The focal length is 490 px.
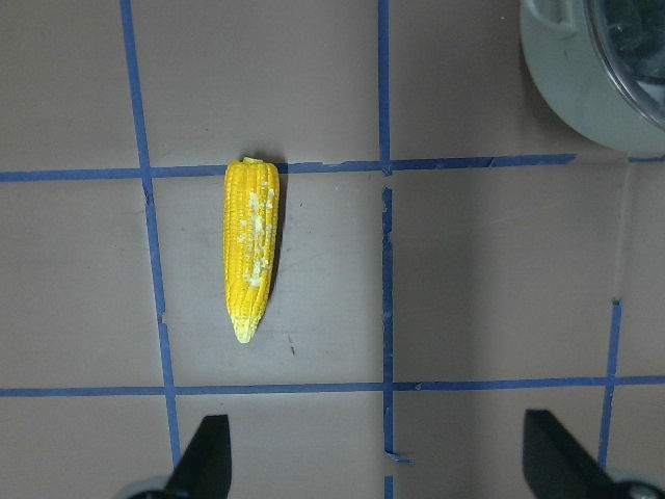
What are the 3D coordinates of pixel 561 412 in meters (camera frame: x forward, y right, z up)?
(0.524, 0.238, -0.177)

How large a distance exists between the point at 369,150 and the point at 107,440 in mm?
427

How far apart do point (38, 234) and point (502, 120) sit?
0.469m

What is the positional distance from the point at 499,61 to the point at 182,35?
0.955 feet

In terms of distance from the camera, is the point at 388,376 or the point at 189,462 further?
the point at 388,376

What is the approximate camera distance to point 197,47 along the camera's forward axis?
0.446 metres

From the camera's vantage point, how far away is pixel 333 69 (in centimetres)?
44.9

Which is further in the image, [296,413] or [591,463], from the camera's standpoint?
[296,413]

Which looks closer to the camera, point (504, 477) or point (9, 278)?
point (9, 278)

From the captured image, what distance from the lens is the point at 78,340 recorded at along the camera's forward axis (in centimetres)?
51.3

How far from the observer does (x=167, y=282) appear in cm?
49.7

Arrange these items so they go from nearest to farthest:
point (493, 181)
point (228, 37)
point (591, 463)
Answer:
point (591, 463)
point (228, 37)
point (493, 181)

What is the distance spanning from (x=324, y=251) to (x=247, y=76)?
18.1cm

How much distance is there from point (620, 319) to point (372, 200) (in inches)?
11.28

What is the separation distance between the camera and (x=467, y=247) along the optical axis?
1.596ft

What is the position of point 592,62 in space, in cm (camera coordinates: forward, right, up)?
(34.9, 18.1, 13.4)

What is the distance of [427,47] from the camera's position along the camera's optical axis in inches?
17.46

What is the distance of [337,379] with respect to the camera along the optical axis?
1.705 feet

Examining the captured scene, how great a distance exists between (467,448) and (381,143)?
13.55 inches

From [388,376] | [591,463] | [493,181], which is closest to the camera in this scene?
[591,463]

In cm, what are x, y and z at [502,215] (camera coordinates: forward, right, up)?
(47.9, 15.9, 3.2)

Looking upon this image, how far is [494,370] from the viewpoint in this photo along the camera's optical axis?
1.691 feet

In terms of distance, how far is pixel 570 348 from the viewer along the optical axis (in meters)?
0.509
